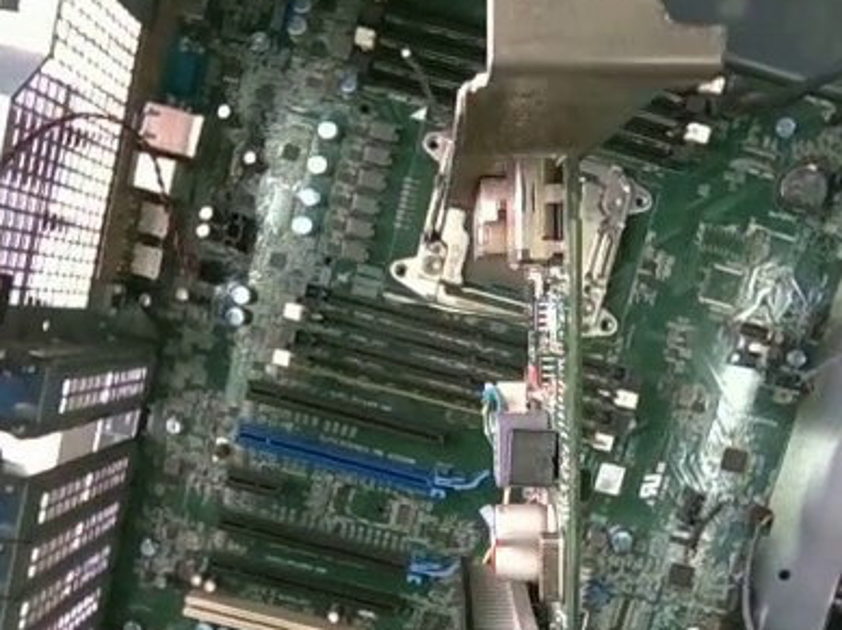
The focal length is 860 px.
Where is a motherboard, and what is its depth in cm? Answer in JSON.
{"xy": [319, 494], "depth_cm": 39.1}
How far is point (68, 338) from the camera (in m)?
0.31
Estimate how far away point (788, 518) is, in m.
0.41
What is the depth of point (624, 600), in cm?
40.0
